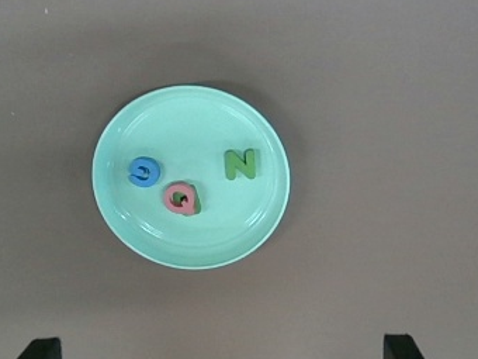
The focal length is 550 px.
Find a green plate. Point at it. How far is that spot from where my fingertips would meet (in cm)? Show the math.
Where the fingertips would meet: at (223, 345), depth ≈ 16.4 cm
Green plate: at (194, 130), depth ≈ 55.3 cm
Forward = object depth - fingertip depth = 55.3 - 16.4 = 38.9 cm
Right of the fingertips ≈ -5.4 cm
Down from the fingertips ≈ -7.7 cm
Distance = sqrt(forward^2 + right^2 + down^2) = sqrt(38.9^2 + (-5.4)^2 + (-7.7)^2) = 40.0 cm
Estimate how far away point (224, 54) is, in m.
0.53
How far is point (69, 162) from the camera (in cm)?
56.6
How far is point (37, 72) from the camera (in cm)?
53.7
